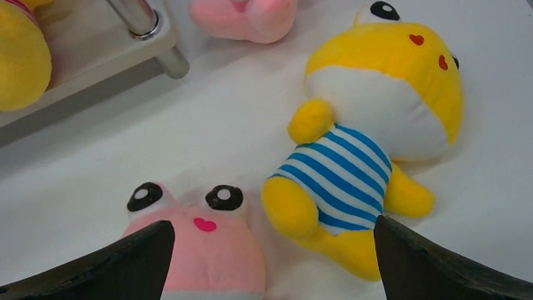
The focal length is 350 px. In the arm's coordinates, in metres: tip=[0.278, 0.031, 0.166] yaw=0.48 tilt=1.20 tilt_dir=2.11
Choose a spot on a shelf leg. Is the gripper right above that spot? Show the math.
Shelf leg: pixel (133, 7)
Going straight down, the gripper lands at: (307, 260)
Error right in the picture ≈ -0.113 m
Error up in the picture ≈ 0.176 m
Picture right, in the arm's axes = (cos(yaw), sin(yaw)) = (cos(0.48), sin(0.48)) = (0.887, 0.462)
Picture up, in the arm's axes = (-sin(yaw), cos(yaw)) = (-0.462, 0.887)
Move = error right * picture right + error up * picture up = -0.113 * (0.887, 0.462) + 0.176 * (-0.462, 0.887) = (-0.182, 0.104) m
New position = tip + move = (0.278, 0.031) + (-0.182, 0.104) = (0.096, 0.135) m
Length of the move = sqrt((-0.182)^2 + 0.104^2) = 0.210 m
Lined up (within 0.02 m)? 0.210 >= 0.02, so no
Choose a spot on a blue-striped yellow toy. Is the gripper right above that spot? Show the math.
Blue-striped yellow toy: pixel (354, 157)
Going straight down, the gripper lands at: (307, 260)
Error right in the picture ≈ 0.040 m
Error up in the picture ≈ 0.057 m
Picture right, in the arm's axes = (cos(yaw), sin(yaw)) = (cos(0.48), sin(0.48)) = (0.887, 0.462)
Picture up, in the arm's axes = (-sin(yaw), cos(yaw)) = (-0.462, 0.887)
Move = error right * picture right + error up * picture up = 0.040 * (0.887, 0.462) + 0.057 * (-0.462, 0.887) = (0.009, 0.069) m
New position = tip + move = (0.278, 0.031) + (0.009, 0.069) = (0.287, 0.100) m
Length of the move = sqrt(0.009^2 + 0.069^2) = 0.070 m
Lined up (within 0.02 m)? 0.070 >= 0.02, so no
